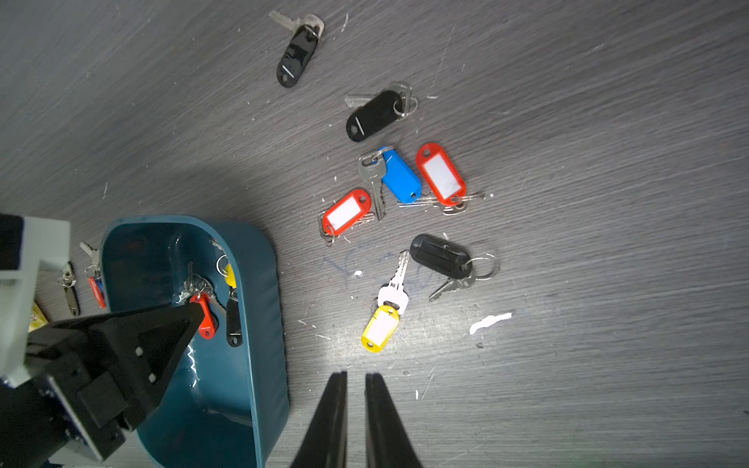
In camera-relative terms, what left/right, up/down and forward/back movement carries the yellow-tagged key seen at x=386, y=319 to the position of the red-tagged key seen at x=446, y=182?
right: 4.2 cm, up: 10.6 cm, back: 3.4 cm
With the black-tagged key seen at x=441, y=256 held still, would the gripper need to move right to line up with it? Reply YES or NO.
YES
Vertically in the frame, which direction is the bare silver key seen at x=373, y=169 from the black-tagged key seen at x=441, y=256: down or up?
up
Say the robot moves its gripper 30 cm forward in the direction it's pointing. Would the fingertips end up past where they'd be level with the black-tagged key seen at x=441, y=256? Reply YES or NO.
YES
